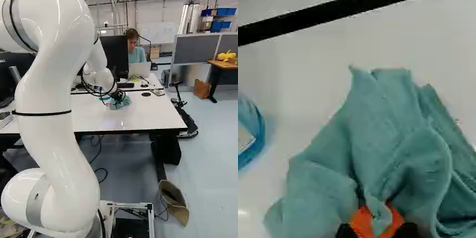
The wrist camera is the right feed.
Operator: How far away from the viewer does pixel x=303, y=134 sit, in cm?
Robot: Depth: 27.0 centimeters.
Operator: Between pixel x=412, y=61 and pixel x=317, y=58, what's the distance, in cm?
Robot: Roughly 10.8 centimeters in a straight line.
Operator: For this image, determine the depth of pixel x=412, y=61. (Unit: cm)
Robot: 29.9 centimeters or so.
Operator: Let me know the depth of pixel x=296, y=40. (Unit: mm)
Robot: Pixel x=296, y=40 sits about 346 millimeters away.
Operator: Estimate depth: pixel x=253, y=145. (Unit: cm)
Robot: The camera is 25.3 centimeters from pixel x=253, y=145.
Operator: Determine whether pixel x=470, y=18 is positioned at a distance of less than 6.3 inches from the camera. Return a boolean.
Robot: false
